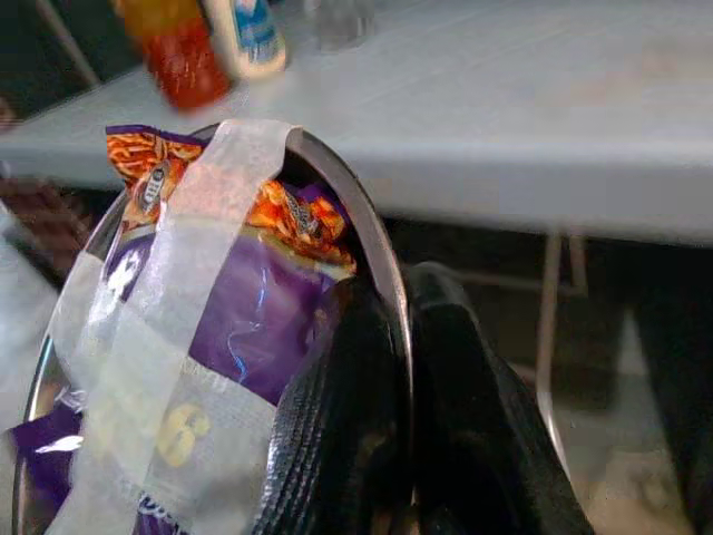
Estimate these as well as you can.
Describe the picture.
Black gripper fingers hold the rim of a round metal container with a purple and orange snack packet taped with whitish strips, near a pale counter with bottles.
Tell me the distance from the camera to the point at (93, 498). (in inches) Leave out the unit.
4.5
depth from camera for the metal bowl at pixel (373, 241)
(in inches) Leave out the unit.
3.8
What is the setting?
It is an indoor space with a pale grey table or counter with bottles on it.
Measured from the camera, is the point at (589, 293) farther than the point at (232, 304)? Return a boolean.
true
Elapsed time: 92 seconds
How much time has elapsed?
92 seconds
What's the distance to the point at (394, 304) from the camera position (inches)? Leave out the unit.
3.3
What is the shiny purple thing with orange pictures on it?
A snack packet
